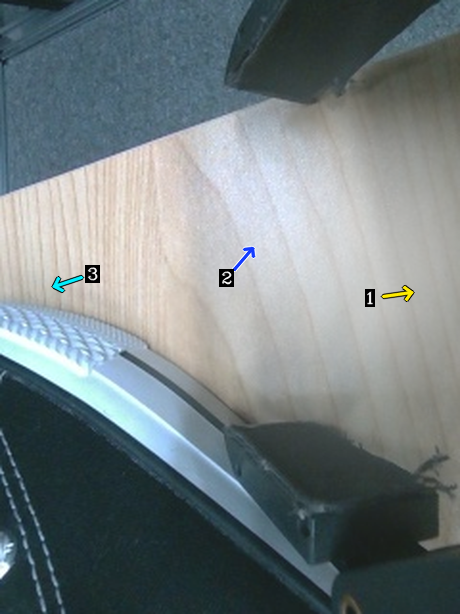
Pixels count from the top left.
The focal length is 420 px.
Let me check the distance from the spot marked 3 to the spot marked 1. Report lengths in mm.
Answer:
113 millimetres
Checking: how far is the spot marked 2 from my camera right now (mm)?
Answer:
109 millimetres
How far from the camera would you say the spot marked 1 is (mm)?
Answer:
91 millimetres
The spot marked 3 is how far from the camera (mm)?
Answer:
144 millimetres
